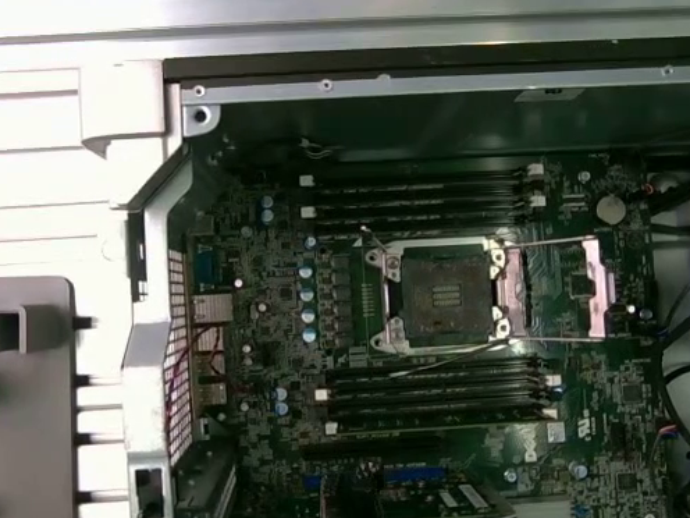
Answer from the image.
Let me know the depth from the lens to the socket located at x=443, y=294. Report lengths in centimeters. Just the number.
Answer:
36.5
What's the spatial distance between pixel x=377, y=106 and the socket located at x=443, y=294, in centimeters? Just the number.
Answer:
16.2
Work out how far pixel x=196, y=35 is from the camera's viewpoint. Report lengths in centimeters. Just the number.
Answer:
38.6
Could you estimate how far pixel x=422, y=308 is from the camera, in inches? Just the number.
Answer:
14.3
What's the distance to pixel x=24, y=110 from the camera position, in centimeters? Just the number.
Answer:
37.4
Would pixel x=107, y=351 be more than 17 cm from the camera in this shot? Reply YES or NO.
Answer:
YES
